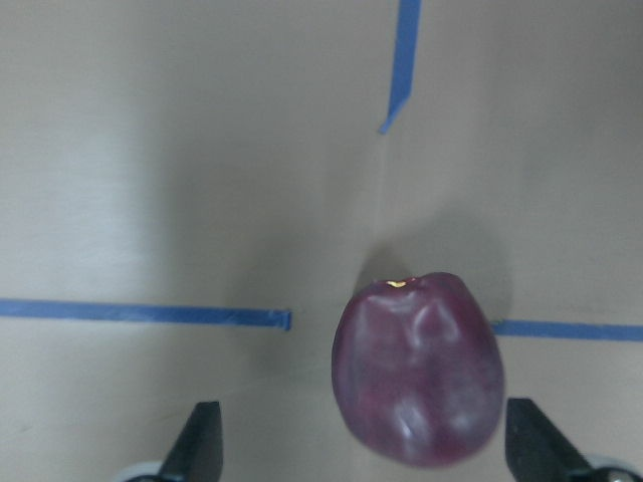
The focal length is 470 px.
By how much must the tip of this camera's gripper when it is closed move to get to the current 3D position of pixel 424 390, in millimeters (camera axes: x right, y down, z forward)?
(30, 5, 38)

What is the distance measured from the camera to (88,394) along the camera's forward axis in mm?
254

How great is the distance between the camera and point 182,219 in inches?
9.09

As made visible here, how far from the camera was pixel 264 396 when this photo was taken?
0.853 ft

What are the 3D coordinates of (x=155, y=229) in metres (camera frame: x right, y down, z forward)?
(-0.084, -0.007, 0.232)

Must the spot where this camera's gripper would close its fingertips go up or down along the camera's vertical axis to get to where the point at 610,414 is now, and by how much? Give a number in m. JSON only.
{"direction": "down", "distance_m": 0.044}

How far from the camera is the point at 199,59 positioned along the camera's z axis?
212 mm

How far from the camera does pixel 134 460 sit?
26.7 cm

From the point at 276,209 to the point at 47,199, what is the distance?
0.363ft

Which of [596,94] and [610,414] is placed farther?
[610,414]

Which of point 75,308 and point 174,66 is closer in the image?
point 174,66

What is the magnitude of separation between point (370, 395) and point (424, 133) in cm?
12.5

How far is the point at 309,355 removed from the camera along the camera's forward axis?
0.26 m

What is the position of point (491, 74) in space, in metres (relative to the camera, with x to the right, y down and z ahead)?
(0.079, -0.080, 0.220)

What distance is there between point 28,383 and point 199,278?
11.2 cm

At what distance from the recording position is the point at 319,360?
0.839 ft

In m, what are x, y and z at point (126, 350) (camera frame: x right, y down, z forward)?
(-0.106, 0.058, 0.248)

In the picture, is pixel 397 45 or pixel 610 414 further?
pixel 610 414

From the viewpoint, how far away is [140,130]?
0.22 metres

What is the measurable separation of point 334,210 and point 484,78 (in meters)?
0.10

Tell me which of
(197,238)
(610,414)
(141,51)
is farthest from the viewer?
(610,414)

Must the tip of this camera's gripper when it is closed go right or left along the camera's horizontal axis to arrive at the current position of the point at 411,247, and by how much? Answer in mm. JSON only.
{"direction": "right", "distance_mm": 33}

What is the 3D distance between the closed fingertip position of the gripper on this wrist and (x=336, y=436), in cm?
12.2

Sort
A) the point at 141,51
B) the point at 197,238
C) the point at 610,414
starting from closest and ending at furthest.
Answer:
the point at 141,51 < the point at 197,238 < the point at 610,414

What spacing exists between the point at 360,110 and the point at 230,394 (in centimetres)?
16.6

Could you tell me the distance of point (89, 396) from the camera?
254 millimetres

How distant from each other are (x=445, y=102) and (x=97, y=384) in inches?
9.16
